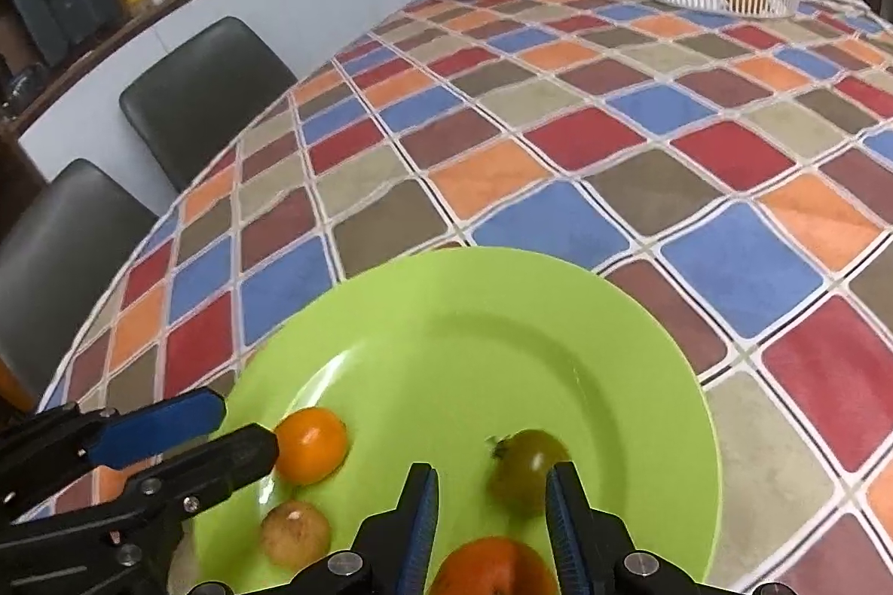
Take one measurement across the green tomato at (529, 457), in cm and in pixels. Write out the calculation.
Real size ≈ 3.1 cm
Edge pixels: (504, 507), (543, 430)
Size in the image = √((543 - 504)² + (507 - 430)²) = 86 px
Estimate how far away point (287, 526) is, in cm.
15.4
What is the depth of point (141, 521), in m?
0.087
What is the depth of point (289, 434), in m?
0.175
